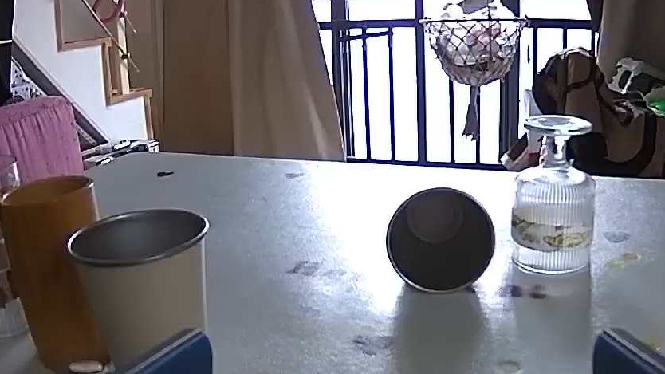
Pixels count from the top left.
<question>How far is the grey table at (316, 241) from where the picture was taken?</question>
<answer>around 57.0 cm</answer>
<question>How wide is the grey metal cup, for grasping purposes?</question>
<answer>around 8.5 cm</answer>
